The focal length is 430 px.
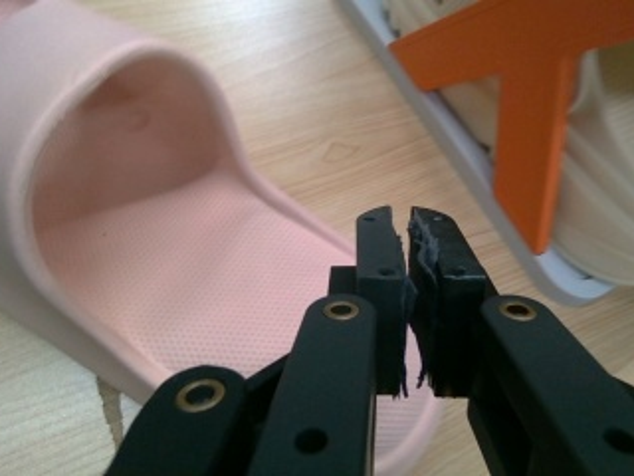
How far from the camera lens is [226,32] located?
25.0cm

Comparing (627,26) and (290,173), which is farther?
(290,173)

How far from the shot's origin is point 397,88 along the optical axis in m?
0.25

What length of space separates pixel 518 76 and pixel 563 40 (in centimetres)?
2.4

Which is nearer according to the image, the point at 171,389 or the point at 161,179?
the point at 171,389

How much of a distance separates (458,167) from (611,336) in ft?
0.37

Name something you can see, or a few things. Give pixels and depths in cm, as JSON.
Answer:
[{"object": "pink slipper", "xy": [137, 229], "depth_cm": 17.8}, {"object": "low grey shoe rack", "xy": [486, 189], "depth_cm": 21.1}]

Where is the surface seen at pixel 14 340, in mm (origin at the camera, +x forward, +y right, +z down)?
(168, -110, 37)

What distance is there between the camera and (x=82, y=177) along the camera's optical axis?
0.604 feet

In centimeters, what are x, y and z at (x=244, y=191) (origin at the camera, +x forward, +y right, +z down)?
(17.9, -2.9, -1.9)

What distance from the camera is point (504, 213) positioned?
206 mm

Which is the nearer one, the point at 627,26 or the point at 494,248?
the point at 627,26

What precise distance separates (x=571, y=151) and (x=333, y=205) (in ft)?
0.36

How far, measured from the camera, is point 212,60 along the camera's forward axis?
24.0 cm

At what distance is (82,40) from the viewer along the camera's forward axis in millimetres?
129

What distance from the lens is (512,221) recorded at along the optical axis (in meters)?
0.20

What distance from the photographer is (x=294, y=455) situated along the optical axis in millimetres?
48

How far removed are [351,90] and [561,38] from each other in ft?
0.39
